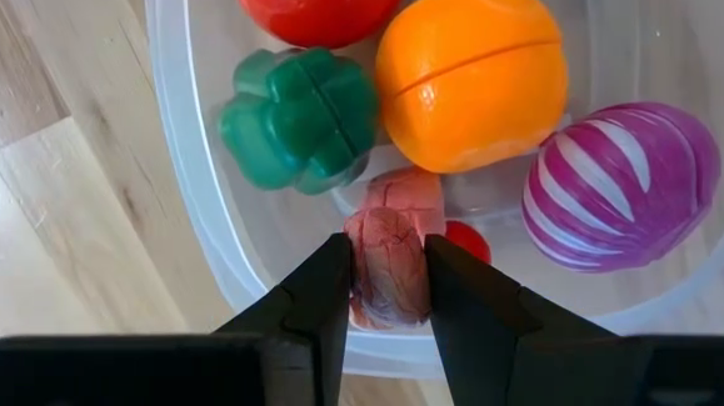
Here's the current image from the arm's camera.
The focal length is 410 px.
Query: Suppose wrapping paper unrolled sideways across the frame reached the purple striped onion first and the red tomato seen at 321,0 second. Which edge, right or left, did it start at?
[A] left
[B] right
Result: [B]
Query: In a mirrored copy of this image, which would be further right, the purple striped onion or the red tomato seen at 321,0?
[A] the red tomato
[B] the purple striped onion
Result: [A]
Query: Reading the image line by line, starting at the top like a page of text, which of the red tomato seen at 321,0 or the purple striped onion comes earlier?
[A] the red tomato
[B] the purple striped onion
Result: [A]
